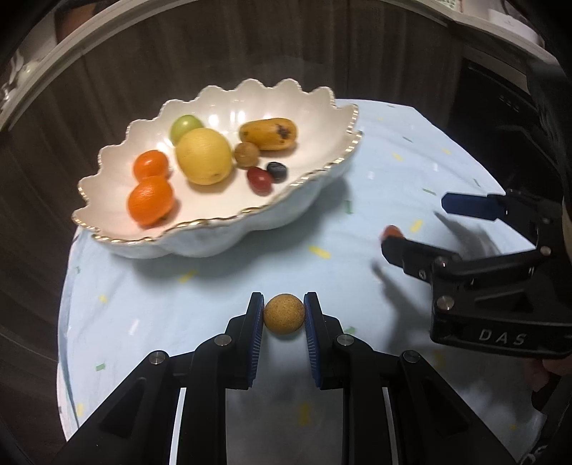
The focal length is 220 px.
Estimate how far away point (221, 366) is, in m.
0.07
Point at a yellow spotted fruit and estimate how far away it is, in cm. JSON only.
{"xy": [275, 133], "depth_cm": 19.9}
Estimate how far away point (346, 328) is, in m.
0.13
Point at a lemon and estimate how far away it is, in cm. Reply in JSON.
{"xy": [203, 152], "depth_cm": 17.1}
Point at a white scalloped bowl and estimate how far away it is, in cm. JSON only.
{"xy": [201, 210], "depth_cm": 18.7}
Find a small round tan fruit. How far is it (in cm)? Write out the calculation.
Position in the image: (285, 309)
Endpoints: (284, 293), (284, 334)
Size in the image = 334 - 293 = 41 px
True size ~ 2.2 cm
Depth = focal length * true size / size in the image = 220 * 2.2 / 41 = 11.8 cm
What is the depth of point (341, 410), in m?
0.10
